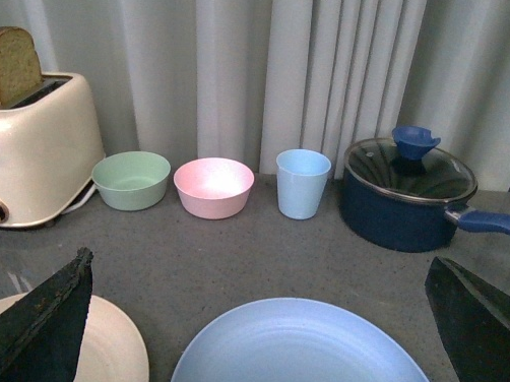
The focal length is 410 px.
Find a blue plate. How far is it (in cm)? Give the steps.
Position in the image: (305, 360)
Endpoints: (181, 357), (410, 357)
Apparent span = 410 − 181 = 229 px
True span ≈ 20.6 cm
Distance = focal length × true span ÷ apparent span = 410 × 20.6 ÷ 229 = 36.9 cm
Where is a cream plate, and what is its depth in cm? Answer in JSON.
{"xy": [116, 360], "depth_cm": 36.6}
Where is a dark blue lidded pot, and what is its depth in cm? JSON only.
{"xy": [411, 188], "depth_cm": 49.6}
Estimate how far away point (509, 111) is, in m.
0.585
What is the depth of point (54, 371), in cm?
8.1
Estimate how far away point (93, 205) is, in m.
0.606
